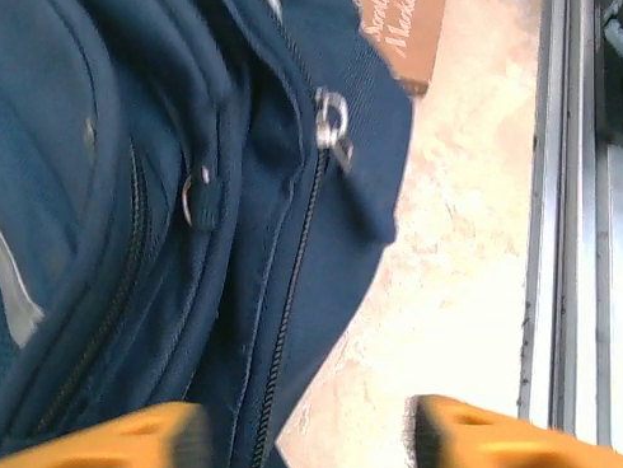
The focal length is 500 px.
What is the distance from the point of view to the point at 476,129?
1.040 ft

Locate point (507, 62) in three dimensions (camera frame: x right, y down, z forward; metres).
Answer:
(0.136, -0.119, 0.347)

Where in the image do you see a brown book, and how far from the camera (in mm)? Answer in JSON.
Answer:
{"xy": [404, 0], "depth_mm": 340}

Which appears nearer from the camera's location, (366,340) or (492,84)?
(366,340)

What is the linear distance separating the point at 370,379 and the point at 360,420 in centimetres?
2.0

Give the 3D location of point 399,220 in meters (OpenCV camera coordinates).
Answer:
(0.050, -0.007, 0.282)

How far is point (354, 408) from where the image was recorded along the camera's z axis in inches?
9.15

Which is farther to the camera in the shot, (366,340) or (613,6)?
(613,6)

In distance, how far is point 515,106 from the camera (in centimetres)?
32.9

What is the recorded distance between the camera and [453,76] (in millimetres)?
336

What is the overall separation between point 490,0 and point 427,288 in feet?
0.802

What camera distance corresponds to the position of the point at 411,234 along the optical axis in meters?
0.278

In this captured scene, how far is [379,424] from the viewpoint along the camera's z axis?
0.755ft

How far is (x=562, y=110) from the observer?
33.3cm

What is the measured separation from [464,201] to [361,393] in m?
0.128

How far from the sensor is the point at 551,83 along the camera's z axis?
343mm

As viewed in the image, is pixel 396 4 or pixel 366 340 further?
pixel 396 4

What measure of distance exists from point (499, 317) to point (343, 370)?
8.7 centimetres
